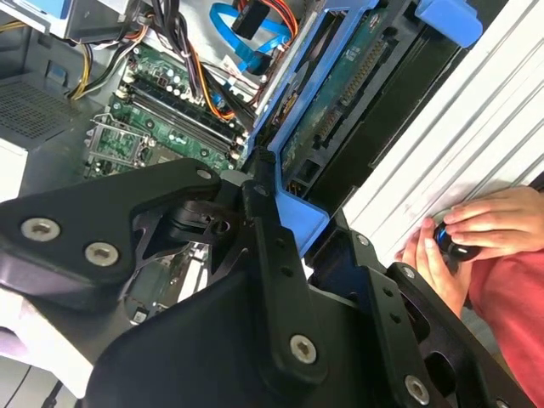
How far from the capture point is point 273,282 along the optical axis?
74mm

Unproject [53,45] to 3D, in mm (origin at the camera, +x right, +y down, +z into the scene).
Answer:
(-251, -182, 386)

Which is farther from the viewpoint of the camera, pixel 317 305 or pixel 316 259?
pixel 316 259

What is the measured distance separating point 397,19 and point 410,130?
36.8 cm

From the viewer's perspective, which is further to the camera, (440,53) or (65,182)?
(65,182)

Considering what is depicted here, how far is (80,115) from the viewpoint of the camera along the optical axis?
0.377 m

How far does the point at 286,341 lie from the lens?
6.2 centimetres

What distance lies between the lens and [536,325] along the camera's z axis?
1.908 feet

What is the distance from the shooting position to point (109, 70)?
386 mm

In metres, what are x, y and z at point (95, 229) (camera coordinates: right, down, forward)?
(-0.037, 0.006, 0.070)

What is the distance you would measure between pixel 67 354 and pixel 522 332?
76.4 cm

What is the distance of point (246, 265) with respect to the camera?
0.279ft

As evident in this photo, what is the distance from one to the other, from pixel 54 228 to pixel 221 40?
377mm

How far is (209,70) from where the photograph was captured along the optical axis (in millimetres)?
352

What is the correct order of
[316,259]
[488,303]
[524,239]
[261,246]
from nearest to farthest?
1. [261,246]
2. [316,259]
3. [524,239]
4. [488,303]

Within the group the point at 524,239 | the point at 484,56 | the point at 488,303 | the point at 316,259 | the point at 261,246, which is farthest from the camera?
the point at 488,303

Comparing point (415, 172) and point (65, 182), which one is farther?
point (415, 172)

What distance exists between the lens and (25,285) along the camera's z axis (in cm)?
6.1

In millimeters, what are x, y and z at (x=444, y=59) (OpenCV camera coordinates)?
(53, -44, 102)

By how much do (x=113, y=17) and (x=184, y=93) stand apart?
11.0 cm

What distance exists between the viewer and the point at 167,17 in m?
0.288

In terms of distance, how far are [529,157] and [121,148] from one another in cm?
54.5
